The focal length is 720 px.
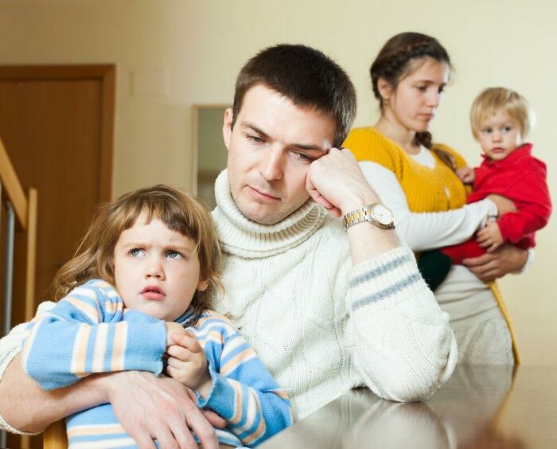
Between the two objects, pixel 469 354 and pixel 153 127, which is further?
pixel 153 127

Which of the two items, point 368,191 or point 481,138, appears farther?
point 481,138

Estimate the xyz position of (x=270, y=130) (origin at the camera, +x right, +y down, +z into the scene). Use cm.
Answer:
(-1, -16, 125)

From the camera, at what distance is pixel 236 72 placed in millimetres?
4664

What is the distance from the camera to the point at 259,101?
128cm

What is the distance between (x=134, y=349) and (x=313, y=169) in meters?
0.48

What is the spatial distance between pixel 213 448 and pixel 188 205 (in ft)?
1.42

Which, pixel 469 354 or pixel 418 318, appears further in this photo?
pixel 469 354

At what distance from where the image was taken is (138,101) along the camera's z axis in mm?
4809

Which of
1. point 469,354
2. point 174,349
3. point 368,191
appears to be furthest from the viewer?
point 469,354

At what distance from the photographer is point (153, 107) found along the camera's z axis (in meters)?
4.78

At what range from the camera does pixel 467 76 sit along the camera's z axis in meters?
4.39

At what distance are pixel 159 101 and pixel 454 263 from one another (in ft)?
10.2

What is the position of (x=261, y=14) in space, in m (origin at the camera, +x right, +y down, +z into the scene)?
(-0.11, -1.36, 4.68)

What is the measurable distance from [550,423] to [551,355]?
143 inches

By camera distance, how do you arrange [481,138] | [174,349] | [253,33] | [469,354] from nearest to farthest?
1. [174,349]
2. [469,354]
3. [481,138]
4. [253,33]

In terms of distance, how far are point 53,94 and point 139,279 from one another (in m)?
4.13

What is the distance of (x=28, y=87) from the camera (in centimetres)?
498

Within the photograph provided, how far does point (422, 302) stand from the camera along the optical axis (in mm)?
1159

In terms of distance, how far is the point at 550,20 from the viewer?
4352 millimetres

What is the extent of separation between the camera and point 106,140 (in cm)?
482

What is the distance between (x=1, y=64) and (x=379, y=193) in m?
3.84

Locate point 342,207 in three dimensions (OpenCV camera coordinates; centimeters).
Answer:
(11, -3, 127)
